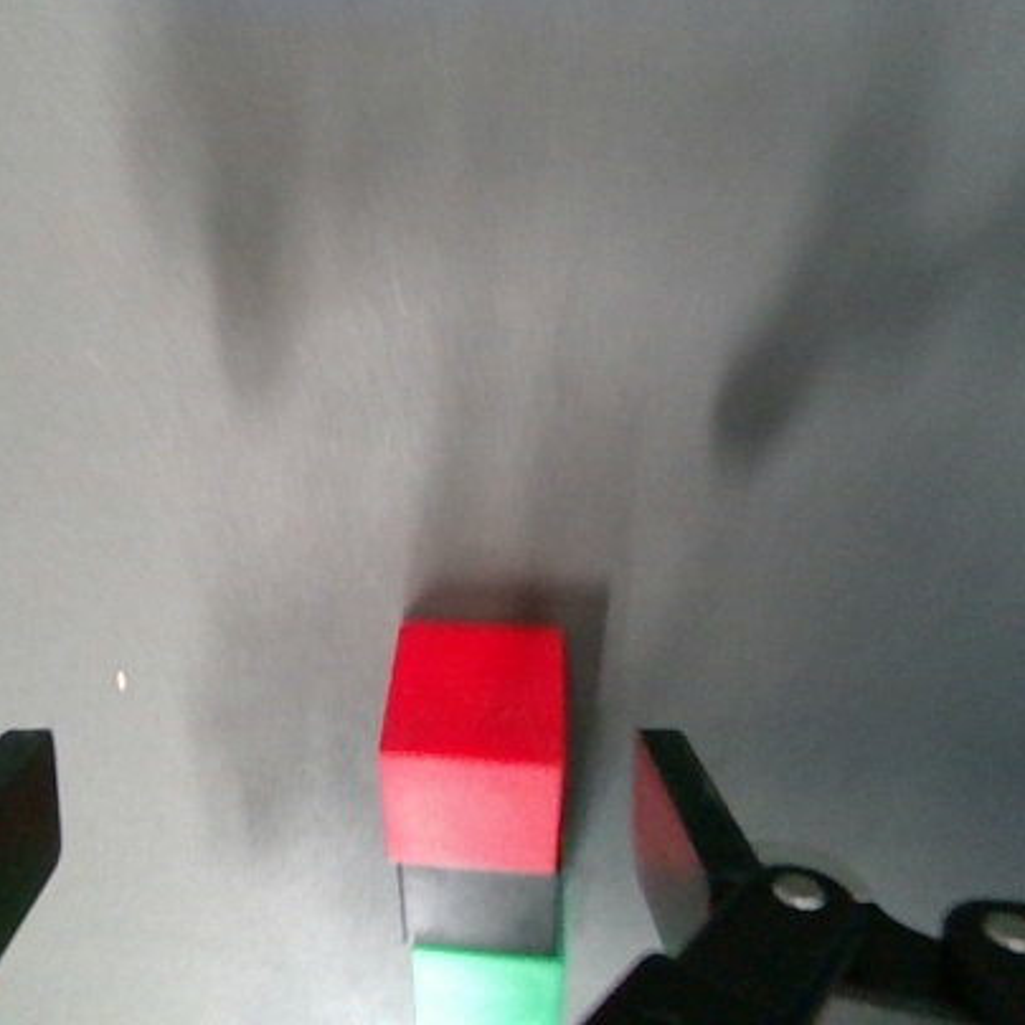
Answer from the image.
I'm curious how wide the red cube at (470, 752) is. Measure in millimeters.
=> About 33 millimetres.
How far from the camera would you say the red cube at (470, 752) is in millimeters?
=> About 178 millimetres.
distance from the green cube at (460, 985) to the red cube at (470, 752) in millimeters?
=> About 116 millimetres.
